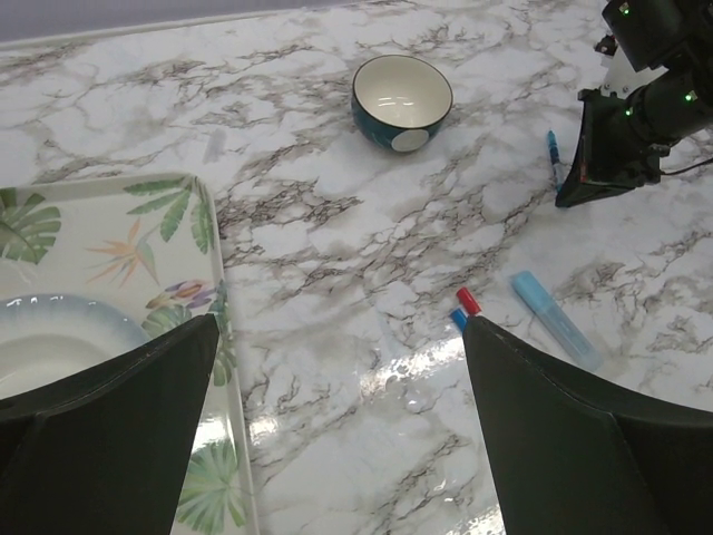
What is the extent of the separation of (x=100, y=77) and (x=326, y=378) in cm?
44.9

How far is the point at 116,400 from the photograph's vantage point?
0.09 metres

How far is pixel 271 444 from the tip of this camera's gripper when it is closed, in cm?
26.3

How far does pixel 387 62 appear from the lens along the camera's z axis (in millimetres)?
504

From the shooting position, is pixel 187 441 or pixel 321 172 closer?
pixel 187 441

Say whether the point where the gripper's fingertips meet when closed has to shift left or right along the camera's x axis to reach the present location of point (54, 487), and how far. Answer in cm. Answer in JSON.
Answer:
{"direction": "left", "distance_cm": 4.4}

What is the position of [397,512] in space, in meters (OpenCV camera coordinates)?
(0.031, 0.199, 0.360)

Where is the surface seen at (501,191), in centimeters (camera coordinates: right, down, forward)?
(17.0, -9.7, 51.9)

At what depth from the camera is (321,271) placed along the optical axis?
0.44 metres

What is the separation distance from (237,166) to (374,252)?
182mm

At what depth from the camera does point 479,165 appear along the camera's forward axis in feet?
1.74

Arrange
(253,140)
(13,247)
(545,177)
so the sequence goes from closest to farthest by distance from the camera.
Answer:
1. (13,247)
2. (253,140)
3. (545,177)

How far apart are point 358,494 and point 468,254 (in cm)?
26.3

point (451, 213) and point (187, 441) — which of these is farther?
point (451, 213)

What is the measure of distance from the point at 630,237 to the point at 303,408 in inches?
16.72

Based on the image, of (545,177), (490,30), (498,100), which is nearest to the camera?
(545,177)

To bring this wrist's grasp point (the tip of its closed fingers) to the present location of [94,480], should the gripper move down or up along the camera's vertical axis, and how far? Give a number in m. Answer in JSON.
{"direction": "down", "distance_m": 0.020}

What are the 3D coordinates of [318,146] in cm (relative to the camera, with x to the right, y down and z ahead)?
(-4.9, -14.8, 51.3)

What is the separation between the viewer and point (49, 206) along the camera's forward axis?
0.43 m

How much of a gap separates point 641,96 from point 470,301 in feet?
0.77

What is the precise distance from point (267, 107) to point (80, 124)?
20.9 cm

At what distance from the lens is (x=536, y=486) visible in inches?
3.59

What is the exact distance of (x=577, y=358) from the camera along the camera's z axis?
0.43m

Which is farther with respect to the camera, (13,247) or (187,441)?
(13,247)

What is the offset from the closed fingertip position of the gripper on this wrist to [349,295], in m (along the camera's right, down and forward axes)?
(-0.004, 0.004, 0.288)

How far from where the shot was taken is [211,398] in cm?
37.2

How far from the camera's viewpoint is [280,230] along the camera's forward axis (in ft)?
1.50
